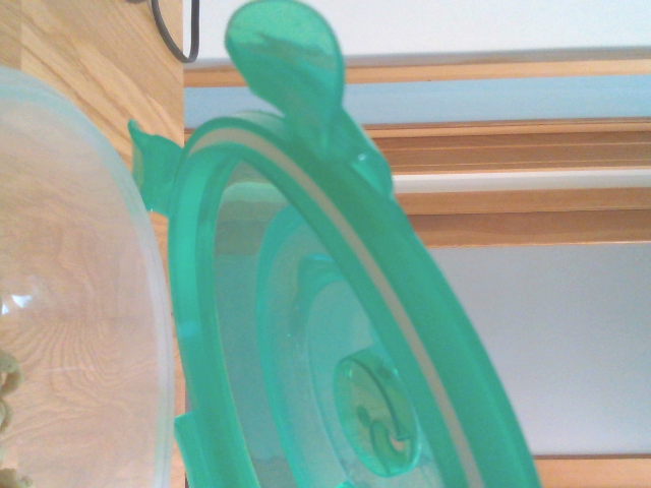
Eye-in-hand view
More than 4 meters between the camera and the point at (533, 237)?
A. Yes
B. No
B
Camera distance of the point at (168, 78)?
A. 0.05 meters
B. 0.11 meters
C. 0.24 meters
D. 0.52 meters
D
Estimate the camera's range to the point at (528, 346).
A. 7.79 meters
B. 1.04 meters
C. 2.03 meters
D. 3.98 meters
C
distance the point at (528, 346) and the point at (431, 204)
A. 0.92 meters
B. 0.35 meters
C. 0.57 meters
C
Measure the straight-line distance from the point at (540, 294) to the point at (168, 78).
A. 1.77 meters
B. 3.59 meters
A
What distance is there between the point at (533, 237) and the point at (523, 240)?
A. 0.02 meters
B. 0.03 meters
B
Estimate the camera's range to the point at (526, 246).
A. 2.09 meters
B. 1.28 meters
A
